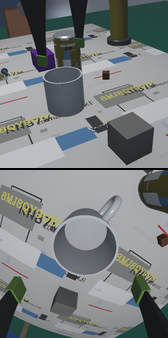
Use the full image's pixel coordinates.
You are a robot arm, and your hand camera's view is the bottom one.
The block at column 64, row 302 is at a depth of 23 cm.
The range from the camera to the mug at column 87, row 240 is 20 cm.
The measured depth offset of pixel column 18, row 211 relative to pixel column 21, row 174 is 4 cm.
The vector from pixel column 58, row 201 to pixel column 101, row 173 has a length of 9 cm.
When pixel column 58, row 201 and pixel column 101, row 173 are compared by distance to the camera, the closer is pixel column 101, row 173.
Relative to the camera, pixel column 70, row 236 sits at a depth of 20 cm.
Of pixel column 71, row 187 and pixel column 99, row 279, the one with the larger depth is pixel column 99, row 279.
